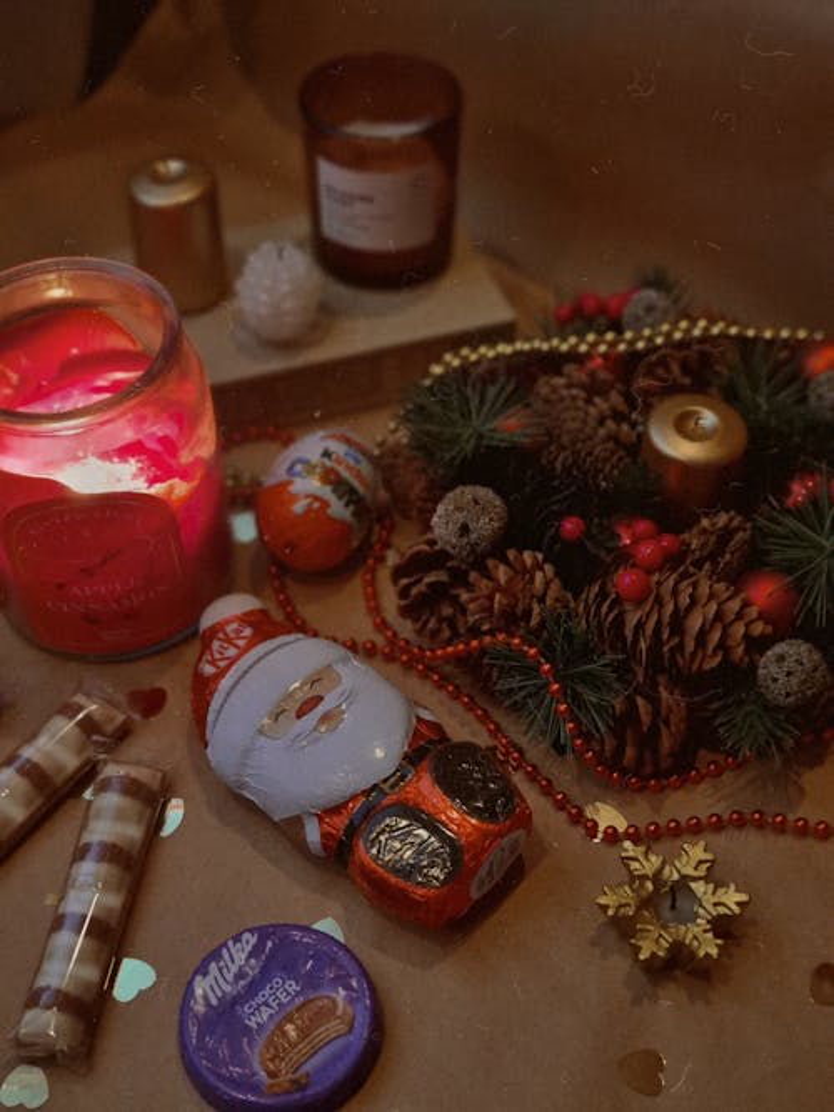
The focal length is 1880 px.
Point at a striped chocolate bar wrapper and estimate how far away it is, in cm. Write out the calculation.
Location: (92, 914)
Opposite edges: (45, 1057), (135, 764)
Size in pixels = sqrt((135 - 45)**2 + (1057 - 764)**2) = 307 px
Actual size ~ 10.8 cm
Depth = focal length * actual size / size in pixels = 1880 * 10.8 / 307 = 66.1 cm
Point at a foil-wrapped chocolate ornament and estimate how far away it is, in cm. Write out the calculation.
Location: (354, 766)
Opposite edges: (200, 626), (494, 882)
Size in pixels = sqrt((494 - 200)**2 + (882 - 626)**2) = 390 px
Actual size ~ 13.8 cm
Depth = focal length * actual size / size in pixels = 1880 * 13.8 / 390 = 66.5 cm
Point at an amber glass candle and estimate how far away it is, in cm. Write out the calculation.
Location: (382, 165)
Opposite edges: (377, 54), (386, 285)
Size in pixels = sqrt((386 - 377)**2 + (285 - 54)**2) = 231 px
Actual size ~ 10.2 cm
Depth = focal length * actual size / size in pixels = 1880 * 10.2 / 231 = 83.0 cm
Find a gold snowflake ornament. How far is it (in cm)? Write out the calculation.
Location: (671, 906)
Opposite edges: (606, 886), (721, 924)
Size in pixels = sqrt((721 - 606)**2 + (924 - 886)**2) = 121 px
Actual size ~ 4.2 cm
Depth = focal length * actual size / size in pixels = 1880 * 4.2 / 121 = 65.3 cm
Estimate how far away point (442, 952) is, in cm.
67.1
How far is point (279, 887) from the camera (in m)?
0.689
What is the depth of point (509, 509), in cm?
72.2
